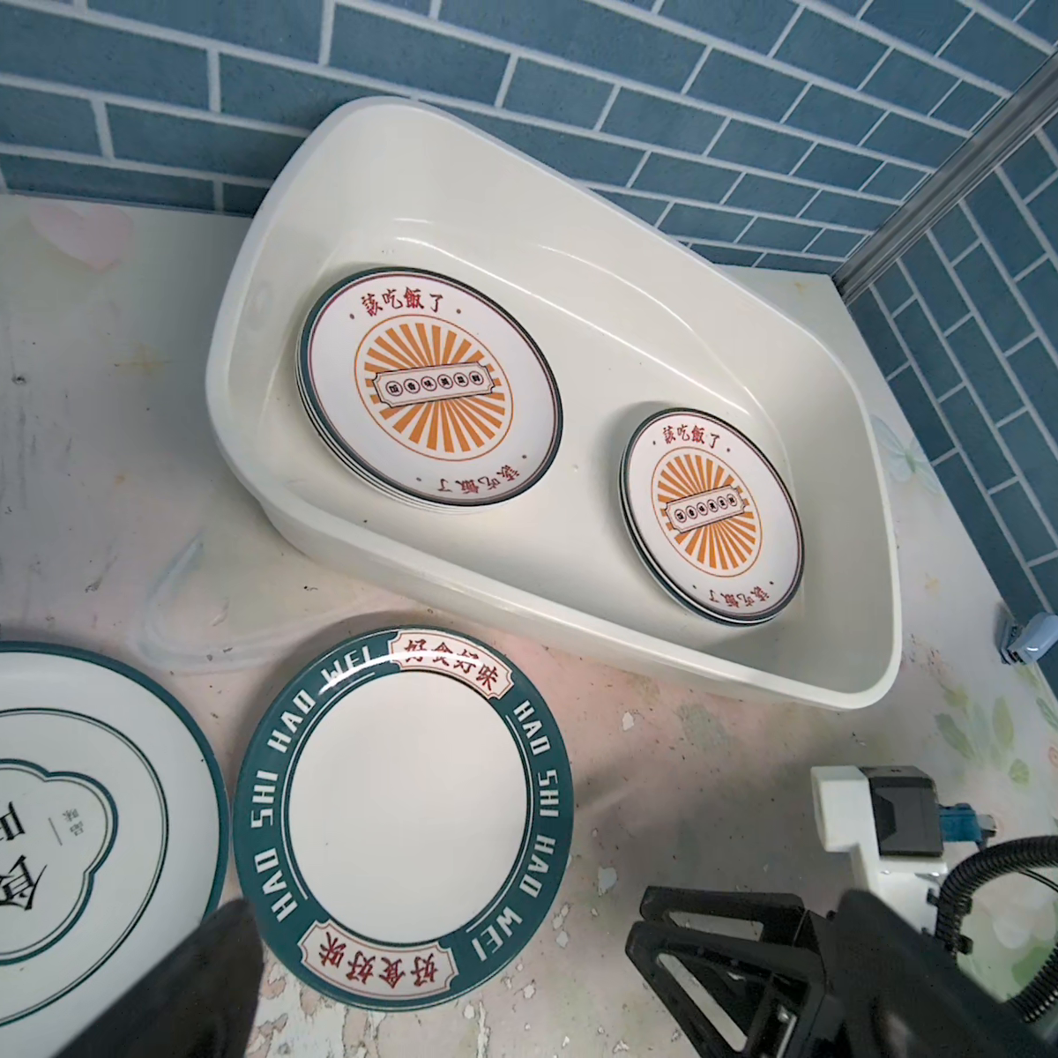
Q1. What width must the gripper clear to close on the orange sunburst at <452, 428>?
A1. 11.1 centimetres

